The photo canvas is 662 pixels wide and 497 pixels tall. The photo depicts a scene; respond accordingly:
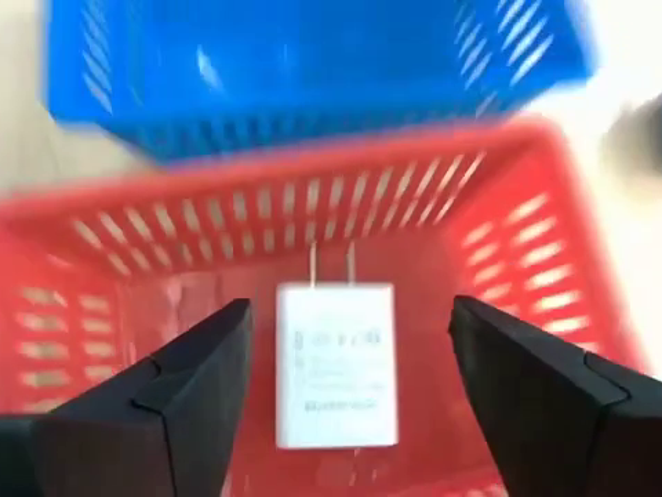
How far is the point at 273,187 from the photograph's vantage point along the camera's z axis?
0.123 metres

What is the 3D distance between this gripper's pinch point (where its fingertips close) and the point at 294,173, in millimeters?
42

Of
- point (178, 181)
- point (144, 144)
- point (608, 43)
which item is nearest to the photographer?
point (178, 181)

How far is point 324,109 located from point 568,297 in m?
0.087

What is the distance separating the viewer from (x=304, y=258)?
0.547 feet

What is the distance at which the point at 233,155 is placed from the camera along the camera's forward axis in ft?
0.485

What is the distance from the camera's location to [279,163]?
117 millimetres

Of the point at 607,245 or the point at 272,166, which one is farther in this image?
the point at 607,245

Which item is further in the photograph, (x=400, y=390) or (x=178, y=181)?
(x=400, y=390)

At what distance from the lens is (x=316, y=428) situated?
130 millimetres

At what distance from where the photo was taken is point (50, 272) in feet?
0.391

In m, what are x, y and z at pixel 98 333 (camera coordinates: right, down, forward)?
(-0.074, 0.027, 0.140)

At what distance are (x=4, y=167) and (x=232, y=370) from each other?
14.1cm

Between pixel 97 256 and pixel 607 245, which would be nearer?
pixel 97 256

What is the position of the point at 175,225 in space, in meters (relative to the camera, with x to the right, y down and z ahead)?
(-0.045, -0.007, 0.130)

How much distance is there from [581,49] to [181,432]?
14.7 cm

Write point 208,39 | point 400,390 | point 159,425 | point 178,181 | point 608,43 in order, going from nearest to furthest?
point 159,425, point 178,181, point 400,390, point 208,39, point 608,43

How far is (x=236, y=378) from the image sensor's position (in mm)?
90

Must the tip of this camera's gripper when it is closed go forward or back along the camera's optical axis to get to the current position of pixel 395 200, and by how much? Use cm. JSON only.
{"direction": "forward", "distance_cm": 3.8}

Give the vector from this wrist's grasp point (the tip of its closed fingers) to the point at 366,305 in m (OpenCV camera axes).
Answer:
(0.003, 0.000, 0.032)

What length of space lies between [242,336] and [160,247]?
63 millimetres

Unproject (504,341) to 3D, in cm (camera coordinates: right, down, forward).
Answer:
(3.1, 1.7, 8.3)

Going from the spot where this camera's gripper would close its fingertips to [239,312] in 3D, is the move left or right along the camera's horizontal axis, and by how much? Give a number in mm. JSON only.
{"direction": "left", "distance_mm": 27}

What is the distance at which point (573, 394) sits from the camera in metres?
0.065

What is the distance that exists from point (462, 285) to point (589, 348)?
5.2 cm

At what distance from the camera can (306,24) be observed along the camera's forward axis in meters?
0.193

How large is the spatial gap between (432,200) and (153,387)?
0.114 meters
